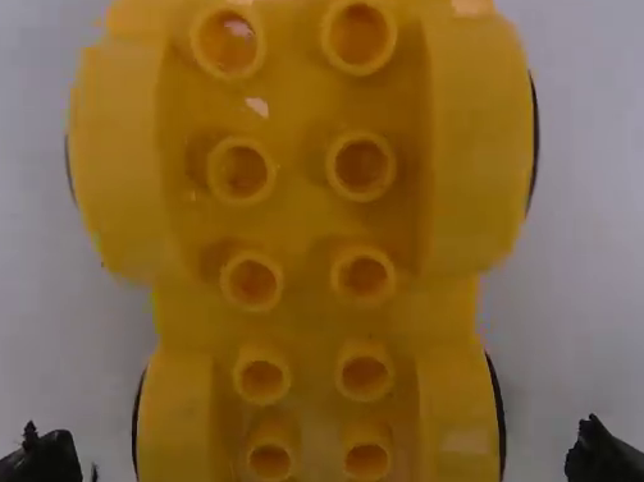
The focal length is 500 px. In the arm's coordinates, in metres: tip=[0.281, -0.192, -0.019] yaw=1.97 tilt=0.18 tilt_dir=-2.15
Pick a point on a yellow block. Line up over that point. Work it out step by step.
Yellow block: at (301, 151)
Where the gripper would land: (319, 458)
Error right in the picture ≈ -0.001 m
Error up in the picture ≈ 0.058 m
Picture right, in the arm's axes = (cos(yaw), sin(yaw)) = (cos(1.97), sin(1.97)) = (-0.389, 0.921)
Picture up, in the arm's axes = (-sin(yaw), cos(yaw)) = (-0.921, -0.389)
Move = error right × picture right + error up × picture up = -0.001 × (-0.389, 0.921) + 0.058 × (-0.921, -0.389) = (-0.053, -0.023) m
Goal = tip + move = (0.281, -0.192) + (-0.053, -0.023) = (0.228, -0.215) m
Distance to move = √((-0.053)² + (-0.023)²) = 0.058 m
Lined up to begin with (within 0.02 m)? 0.058 ≥ 0.02, so no
